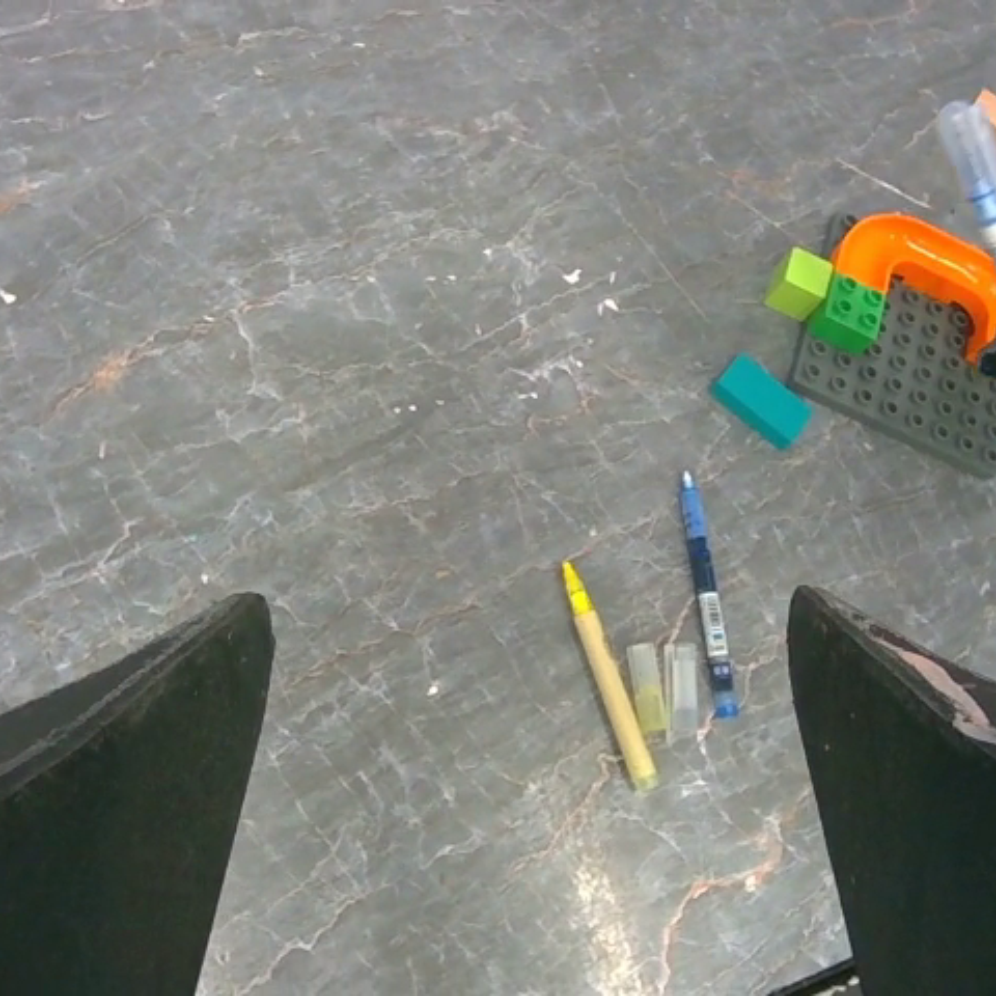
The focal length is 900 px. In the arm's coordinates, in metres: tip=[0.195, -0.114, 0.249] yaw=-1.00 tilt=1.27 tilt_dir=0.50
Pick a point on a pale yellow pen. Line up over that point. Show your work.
Pale yellow pen: pixel (606, 675)
Where the gripper would land: (392, 761)
Offset right in the image ≈ 0.090 m
Offset up in the image ≈ 0.037 m
Image right, in the arm's axes = (cos(yaw), sin(yaw)) = (cos(-1.00), sin(-1.00)) = (0.540, -0.841)
Image up, in the arm's axes = (-sin(yaw), cos(yaw)) = (0.841, 0.540)
Move = offset right × image right + offset up × image up = 0.090 × (0.540, -0.841) + 0.037 × (0.841, 0.540) = (0.080, -0.056) m
Target = tip + move = (0.195, -0.114) + (0.080, -0.056) = (0.275, -0.170) m
Distance to move = √(0.080² + (-0.056)²) = 0.098 m
Already lined up (within 0.02 m)? 0.098 ≥ 0.02, so no
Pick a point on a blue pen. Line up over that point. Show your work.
Blue pen: pixel (687, 492)
Where the gripper would land: (392, 761)
Offset right in the image ≈ 0.136 m
Offset up in the image ≈ 0.128 m
Image right, in the arm's axes = (cos(yaw), sin(yaw)) = (cos(-1.00), sin(-1.00)) = (0.540, -0.841)
Image up, in the arm's axes = (-sin(yaw), cos(yaw)) = (0.841, 0.540)
Move = offset right × image right + offset up × image up = 0.136 × (0.540, -0.841) + 0.128 × (0.841, 0.540) = (0.181, -0.045) m
Target = tip + move = (0.195, -0.114) + (0.181, -0.045) = (0.376, -0.159) m
Distance to move = √(0.181² + (-0.045)²) = 0.187 m
Already lined up (within 0.02 m)? 0.187 ≥ 0.02, so no
